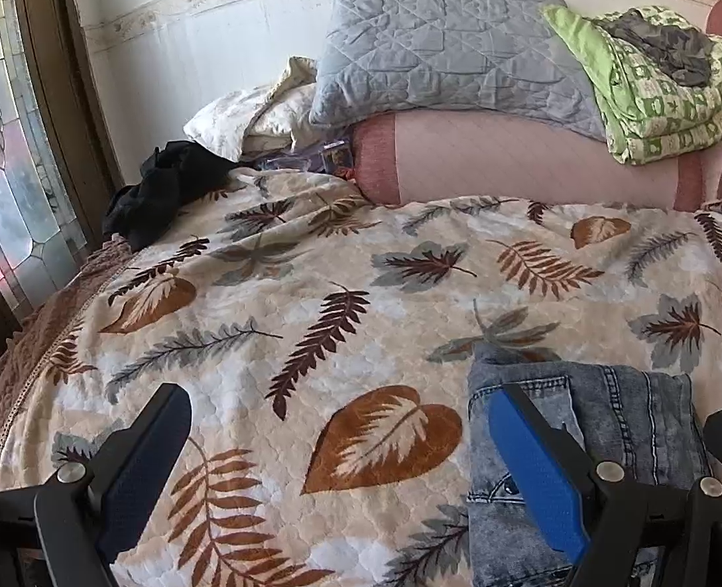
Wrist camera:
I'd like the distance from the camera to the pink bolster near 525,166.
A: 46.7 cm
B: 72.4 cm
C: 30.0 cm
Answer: B
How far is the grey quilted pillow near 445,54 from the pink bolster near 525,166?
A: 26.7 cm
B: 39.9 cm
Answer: A
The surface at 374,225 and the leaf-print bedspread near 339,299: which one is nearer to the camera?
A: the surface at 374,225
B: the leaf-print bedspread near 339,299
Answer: B
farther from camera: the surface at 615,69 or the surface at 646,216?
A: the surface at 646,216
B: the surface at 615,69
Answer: A
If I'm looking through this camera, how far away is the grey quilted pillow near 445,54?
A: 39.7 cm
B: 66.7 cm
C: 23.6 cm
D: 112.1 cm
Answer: B
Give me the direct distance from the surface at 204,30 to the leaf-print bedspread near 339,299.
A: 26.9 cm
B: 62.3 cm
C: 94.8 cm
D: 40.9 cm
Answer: C
